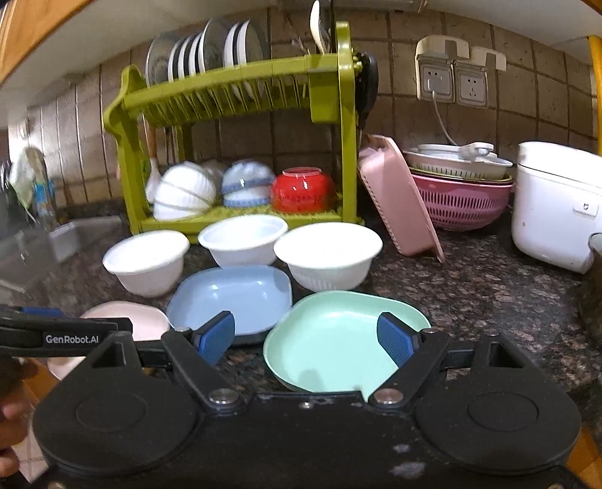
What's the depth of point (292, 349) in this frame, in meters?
around 0.246 meters
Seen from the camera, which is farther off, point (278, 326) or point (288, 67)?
point (288, 67)
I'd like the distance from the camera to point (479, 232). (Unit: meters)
around 0.507 meters
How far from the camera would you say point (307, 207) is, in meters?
around 0.457 meters
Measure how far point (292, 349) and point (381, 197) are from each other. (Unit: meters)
around 0.245 meters
